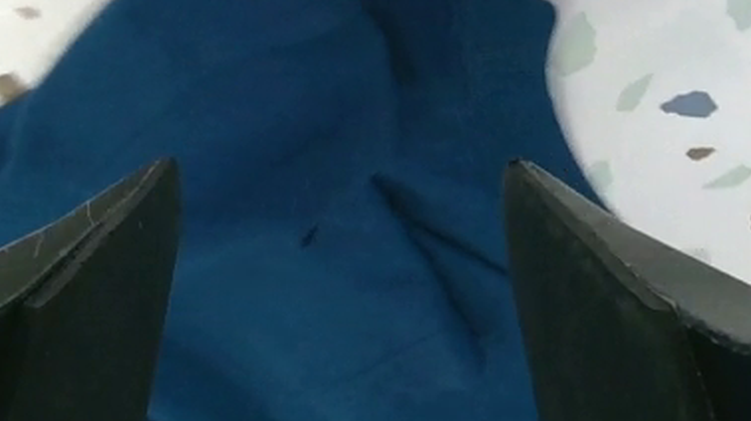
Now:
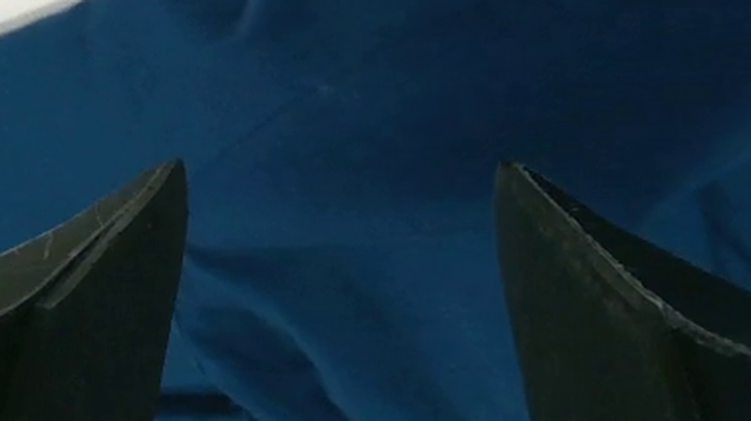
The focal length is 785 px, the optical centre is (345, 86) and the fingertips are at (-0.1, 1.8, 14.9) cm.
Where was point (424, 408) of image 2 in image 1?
out of view
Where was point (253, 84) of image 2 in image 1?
[37, 205]
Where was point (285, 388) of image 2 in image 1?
out of view
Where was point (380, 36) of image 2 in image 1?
[116, 145]
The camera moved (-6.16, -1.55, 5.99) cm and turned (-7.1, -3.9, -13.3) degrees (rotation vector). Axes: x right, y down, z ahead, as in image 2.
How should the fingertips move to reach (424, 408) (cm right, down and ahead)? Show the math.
Same point in image 1: out of view, so can't triangulate
Depth by eye ≈ 25.8 cm
Right of the camera = (x − centre x) × depth / focal length = (424 − 345) × 25.8 / 785 = 2.6 cm
Down from the camera = (y − centre y) × depth / focal length = (408 − 86) × 25.8 / 785 = 10.6 cm
Offset = (right, down, depth) − fingertips = (2.6, 10.6, 25.8) − (-0.1, 1.8, 14.9) = (2.7, 8.8, 10.9) cm
Between the fingers? no
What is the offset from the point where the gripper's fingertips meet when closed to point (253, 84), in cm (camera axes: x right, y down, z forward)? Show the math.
Same point in image 1: (37, 205)
Lens distortion: small
Without the rotation = (37, 205) rotated by (7.1, 3.9, 13.3) degrees = (91, 40)
Shift in x = 91 − 253 = -162 px
Pixels from centre = 91 − 345 = -254 px
Depth = (focal length × move right − pixels from centre × move ahead) / shift = (785 × (-6.16) − (-254) × 5.99) / (-162) = (-4835.6 − (-1521.46)) / (-162) = -3314.14 / (-162) = 20.5 cm
Right of the camera = (x − centre x) × depth / focal length = (253 − 345) × 20.5 / 785 = -2.4 cm
Down from the camera = (y − centre y) × depth / focal length = (84 − 86) × 20.5 / 785 = -0.1 cm
Offset = (right, down, depth) − fingertips = (-2.4, -0.1, 20.5) − (-0.1, 1.8, 14.9) = (-2.3, -1.9, 5.6) cm
Between the fingers? no
